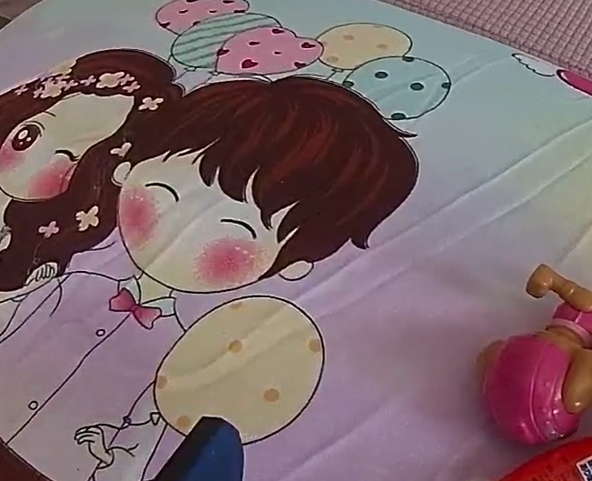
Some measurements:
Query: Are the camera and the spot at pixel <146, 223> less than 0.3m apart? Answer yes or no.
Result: yes
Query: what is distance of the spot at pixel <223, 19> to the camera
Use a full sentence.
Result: The camera sees the spot at pixel <223, 19> at a depth of 0.361m.
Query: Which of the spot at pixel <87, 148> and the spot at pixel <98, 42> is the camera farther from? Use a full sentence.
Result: Between the spot at pixel <87, 148> and the spot at pixel <98, 42>, the greater distance from the camera belongs to the spot at pixel <98, 42>.
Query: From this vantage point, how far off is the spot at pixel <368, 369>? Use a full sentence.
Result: The spot at pixel <368, 369> sits 0.199m from the camera.
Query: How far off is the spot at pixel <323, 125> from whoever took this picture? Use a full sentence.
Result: The depth at the spot at pixel <323, 125> is 0.280m.
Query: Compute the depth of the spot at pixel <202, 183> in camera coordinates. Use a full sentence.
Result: The z-distance from the camera to the spot at pixel <202, 183> is 0.262m.
